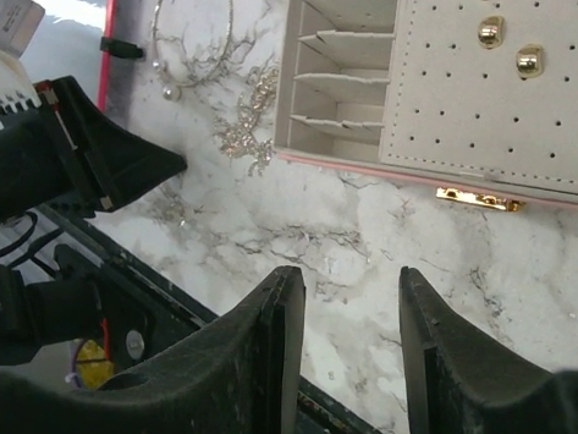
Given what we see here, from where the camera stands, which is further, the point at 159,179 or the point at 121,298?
the point at 121,298

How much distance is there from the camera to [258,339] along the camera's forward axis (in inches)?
3.77

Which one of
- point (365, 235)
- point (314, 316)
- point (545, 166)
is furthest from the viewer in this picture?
point (314, 316)

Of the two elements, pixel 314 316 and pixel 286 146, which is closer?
pixel 286 146

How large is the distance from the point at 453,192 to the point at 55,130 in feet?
0.904

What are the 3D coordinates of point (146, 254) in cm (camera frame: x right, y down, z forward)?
(-13.4, 3.6, 53.3)

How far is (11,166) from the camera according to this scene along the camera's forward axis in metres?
0.370

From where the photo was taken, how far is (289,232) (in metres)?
0.396

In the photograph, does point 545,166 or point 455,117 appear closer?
point 545,166

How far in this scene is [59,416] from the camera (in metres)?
0.042

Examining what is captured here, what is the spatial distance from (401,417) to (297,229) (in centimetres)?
14.7

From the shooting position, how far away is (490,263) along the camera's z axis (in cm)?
28.4

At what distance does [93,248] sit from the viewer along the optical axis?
0.601 metres

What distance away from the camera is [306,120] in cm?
27.2

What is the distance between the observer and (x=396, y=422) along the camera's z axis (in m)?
0.334

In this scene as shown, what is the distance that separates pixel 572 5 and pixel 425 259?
17.1 cm

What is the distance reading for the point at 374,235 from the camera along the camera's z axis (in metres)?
0.340

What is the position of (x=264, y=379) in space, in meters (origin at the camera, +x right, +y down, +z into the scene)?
(-0.004, 0.028, 0.095)

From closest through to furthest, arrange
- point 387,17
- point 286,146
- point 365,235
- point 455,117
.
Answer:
point 455,117 → point 387,17 → point 286,146 → point 365,235

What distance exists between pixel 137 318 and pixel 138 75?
23.3 cm

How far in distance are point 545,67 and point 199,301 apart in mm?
359

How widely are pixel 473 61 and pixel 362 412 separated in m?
0.245

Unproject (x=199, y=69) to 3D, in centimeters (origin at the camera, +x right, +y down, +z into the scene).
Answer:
(-7.4, -12.5, 46.3)
